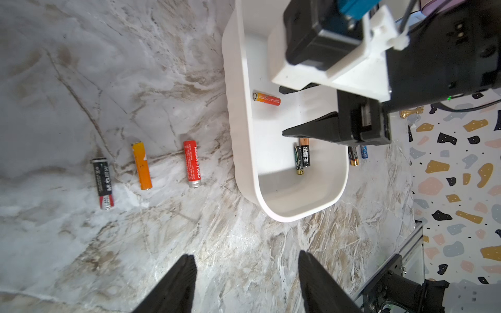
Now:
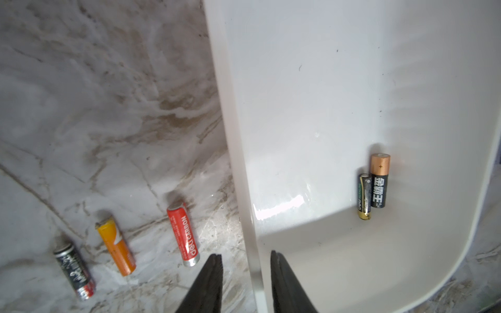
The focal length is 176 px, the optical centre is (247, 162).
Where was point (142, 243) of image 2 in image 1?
[158, 169]
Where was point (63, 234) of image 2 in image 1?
[98, 150]
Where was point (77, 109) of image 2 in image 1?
[135, 66]
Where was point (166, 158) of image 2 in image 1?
[185, 110]
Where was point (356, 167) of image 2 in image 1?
[292, 142]
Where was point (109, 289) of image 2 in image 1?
[123, 209]
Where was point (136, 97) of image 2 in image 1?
[172, 70]
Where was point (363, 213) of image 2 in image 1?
[299, 170]
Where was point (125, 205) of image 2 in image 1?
[152, 136]
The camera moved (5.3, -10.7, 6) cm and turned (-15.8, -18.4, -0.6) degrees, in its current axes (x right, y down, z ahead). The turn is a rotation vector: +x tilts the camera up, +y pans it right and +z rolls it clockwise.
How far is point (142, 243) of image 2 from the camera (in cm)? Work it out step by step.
Match in image 1: (158, 169)
Lens distortion: small, but non-square pixels can throw off triangulation
Depth by eye ≈ 14.1 cm
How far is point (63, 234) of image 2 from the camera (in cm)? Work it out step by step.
Match in image 1: (98, 150)
Lens distortion: small, but non-square pixels can throw off triangulation
Depth by eye ≈ 12.5 cm
